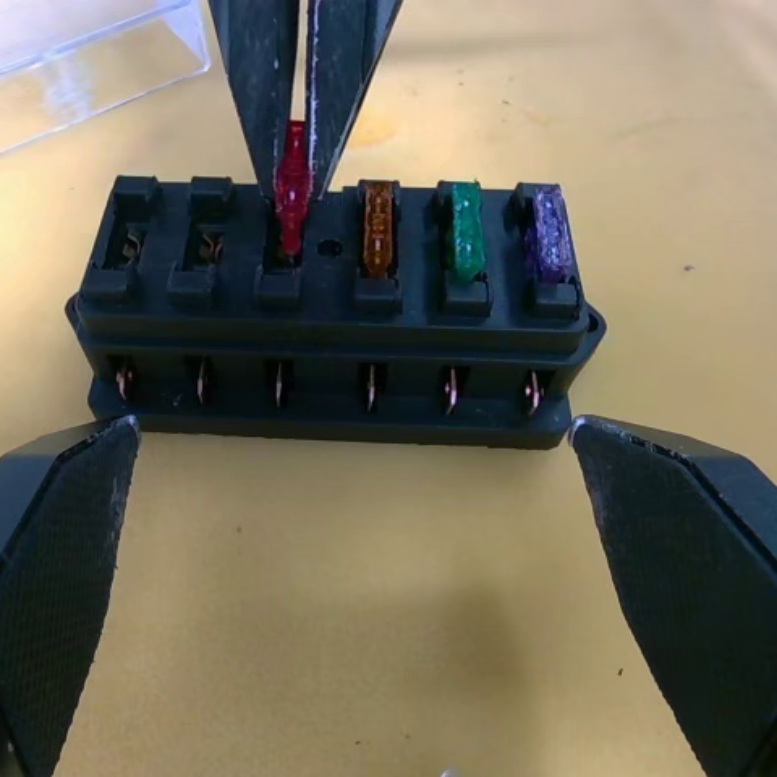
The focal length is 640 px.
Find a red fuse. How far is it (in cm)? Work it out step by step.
Location: (290, 183)
Opposite edges: (287, 256), (298, 121)
Span in the image = √((298 - 287)² + (256 - 121)²) = 135 px
True span ≈ 2.4 cm
Distance from the camera = focal length · true span / span in the image = 640 · 2.4 / 135 = 11.4 cm
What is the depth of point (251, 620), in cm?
11.4
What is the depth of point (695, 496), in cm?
7.1
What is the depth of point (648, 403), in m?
0.135
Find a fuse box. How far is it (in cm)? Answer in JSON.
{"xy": [334, 308], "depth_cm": 11.5}
